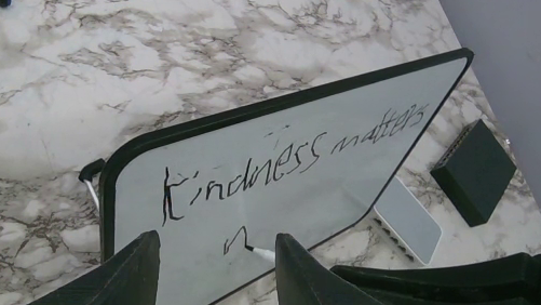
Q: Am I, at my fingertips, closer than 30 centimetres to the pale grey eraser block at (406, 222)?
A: No
